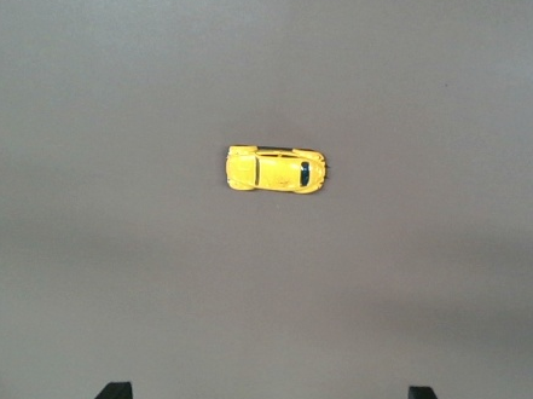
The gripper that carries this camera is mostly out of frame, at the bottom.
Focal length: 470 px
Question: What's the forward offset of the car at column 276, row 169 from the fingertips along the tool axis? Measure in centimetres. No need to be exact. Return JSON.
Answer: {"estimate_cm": 33}

